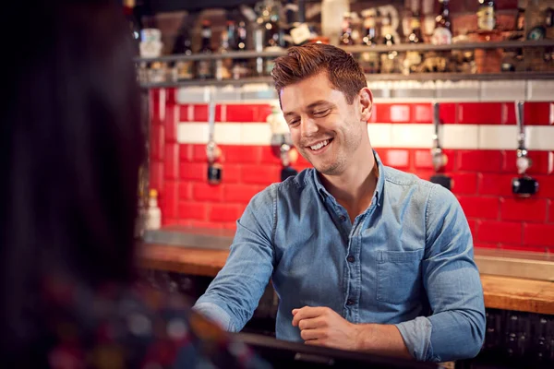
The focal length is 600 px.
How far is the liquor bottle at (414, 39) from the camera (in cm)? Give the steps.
Endpoints: (411, 13), (411, 71)
True size: about 31.4 cm
Size in pixels = 71 - 13 = 58 px
Depth = focal length * true size / size in pixels = 600 * 31.4 / 58 = 324.8 cm
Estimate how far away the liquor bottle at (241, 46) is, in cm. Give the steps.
Endpoints: (240, 20), (240, 78)
True size: about 36.0 cm
Size in pixels = 78 - 20 = 58 px
Depth = focal length * true size / size in pixels = 600 * 36.0 / 58 = 372.4 cm
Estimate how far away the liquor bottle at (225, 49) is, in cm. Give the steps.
Endpoints: (227, 22), (223, 79)
True size: about 36.2 cm
Size in pixels = sqrt((227 - 223)^2 + (79 - 22)^2) = 57 px
Depth = focal length * true size / size in pixels = 600 * 36.2 / 57 = 381.1 cm
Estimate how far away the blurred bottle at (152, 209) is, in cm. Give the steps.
Endpoints: (153, 188), (153, 230)
True size: about 27.4 cm
Size in pixels = 230 - 188 = 42 px
Depth = focal length * true size / size in pixels = 600 * 27.4 / 42 = 391.4 cm
